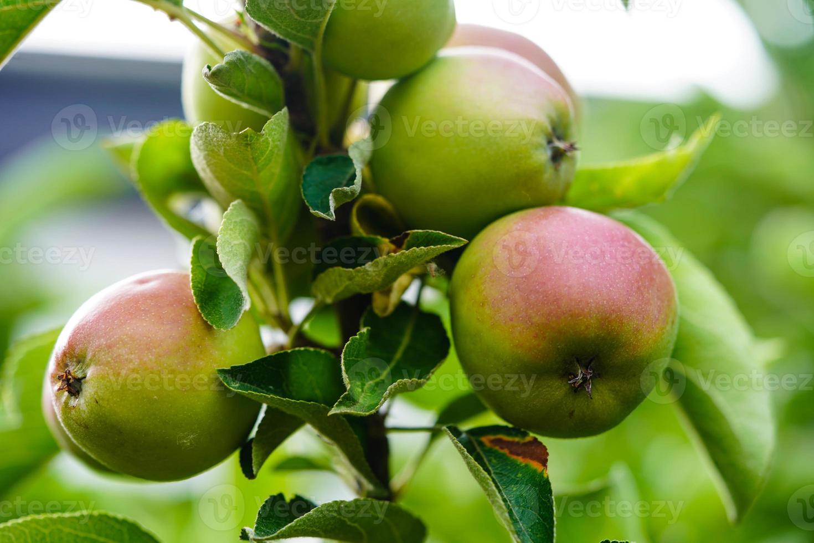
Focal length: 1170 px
### Find the true width of the unripe green apple @ (562, 320). I need it in centimetres. Number only.
5.4

### What would a ruler say the green leaf @ (707, 363) is, lengthwise? I need it in centimetres. Number only.
8.0

### Distance from the green leaf @ (707, 363) to the unripe green apple @ (562, 320)? I need it in centimetres. Number only.
7.1

